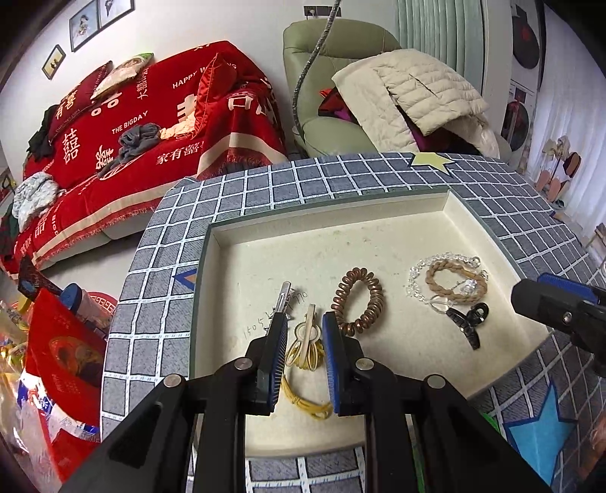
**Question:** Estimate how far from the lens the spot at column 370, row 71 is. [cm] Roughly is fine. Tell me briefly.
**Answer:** 55 centimeters.

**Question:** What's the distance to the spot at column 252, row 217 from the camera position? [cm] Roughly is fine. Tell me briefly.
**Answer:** Depth: 23 centimeters.

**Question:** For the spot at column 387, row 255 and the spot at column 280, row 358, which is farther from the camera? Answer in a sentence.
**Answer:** It's the spot at column 387, row 255.

